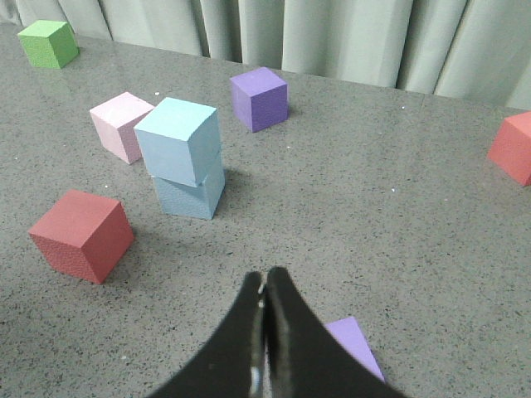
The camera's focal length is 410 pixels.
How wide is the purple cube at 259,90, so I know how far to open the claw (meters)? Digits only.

0.083

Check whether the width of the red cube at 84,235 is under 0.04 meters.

No

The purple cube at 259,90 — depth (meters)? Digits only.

0.552

